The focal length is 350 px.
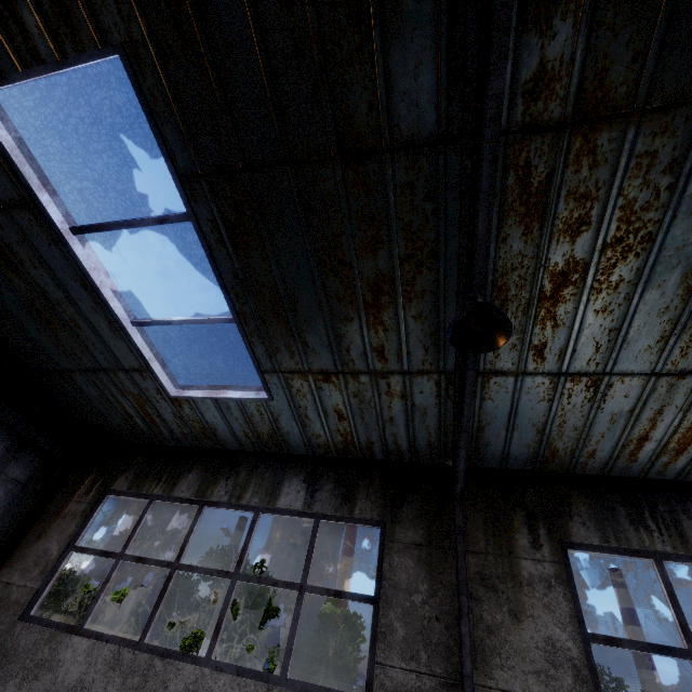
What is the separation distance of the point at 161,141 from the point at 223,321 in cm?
225

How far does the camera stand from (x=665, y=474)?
5.05 metres

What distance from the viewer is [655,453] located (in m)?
4.84

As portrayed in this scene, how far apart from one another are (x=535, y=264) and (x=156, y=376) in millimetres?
5789

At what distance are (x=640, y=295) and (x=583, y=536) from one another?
3.43m

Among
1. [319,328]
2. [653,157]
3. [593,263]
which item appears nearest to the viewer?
[653,157]

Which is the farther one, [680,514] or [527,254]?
[680,514]

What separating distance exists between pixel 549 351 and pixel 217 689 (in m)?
5.89

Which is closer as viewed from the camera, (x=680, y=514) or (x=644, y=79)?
(x=644, y=79)

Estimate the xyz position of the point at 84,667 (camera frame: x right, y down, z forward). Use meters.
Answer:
(-3.62, 4.46, 4.80)

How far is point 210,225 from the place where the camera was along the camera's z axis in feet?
12.9

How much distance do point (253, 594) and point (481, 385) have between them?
24383 mm

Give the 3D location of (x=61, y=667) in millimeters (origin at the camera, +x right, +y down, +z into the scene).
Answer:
(-3992, 4507, 4848)

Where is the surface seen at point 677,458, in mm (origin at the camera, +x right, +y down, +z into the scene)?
(4621, 1575, 4824)

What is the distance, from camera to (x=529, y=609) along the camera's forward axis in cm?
437

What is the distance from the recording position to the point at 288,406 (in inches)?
225

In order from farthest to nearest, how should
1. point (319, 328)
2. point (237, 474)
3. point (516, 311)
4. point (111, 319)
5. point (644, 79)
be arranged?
point (237, 474)
point (111, 319)
point (319, 328)
point (516, 311)
point (644, 79)

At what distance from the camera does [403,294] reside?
4.02m

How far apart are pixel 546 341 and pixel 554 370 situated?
486 millimetres

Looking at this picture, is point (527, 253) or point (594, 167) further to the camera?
point (527, 253)

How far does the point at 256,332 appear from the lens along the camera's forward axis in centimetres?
482

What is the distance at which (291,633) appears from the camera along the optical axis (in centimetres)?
470

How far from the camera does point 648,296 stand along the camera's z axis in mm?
3508
